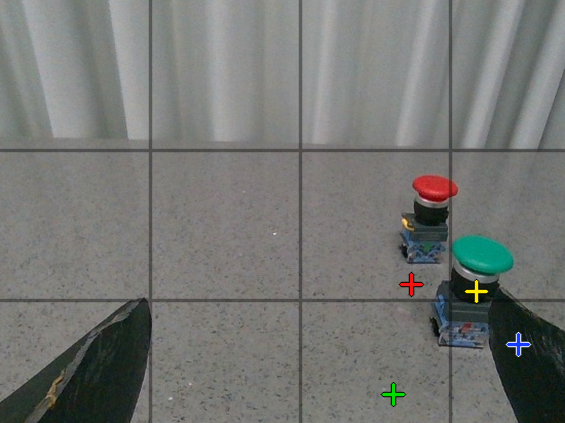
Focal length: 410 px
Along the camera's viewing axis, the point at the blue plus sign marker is 8.7 centimeters out.
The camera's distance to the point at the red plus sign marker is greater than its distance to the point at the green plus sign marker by 9.8 centimeters.
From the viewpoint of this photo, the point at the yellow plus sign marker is 26.1 centimeters away.
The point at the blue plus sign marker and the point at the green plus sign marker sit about 18.4 centimeters from each other.
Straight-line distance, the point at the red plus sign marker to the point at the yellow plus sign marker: 8.9 centimeters.
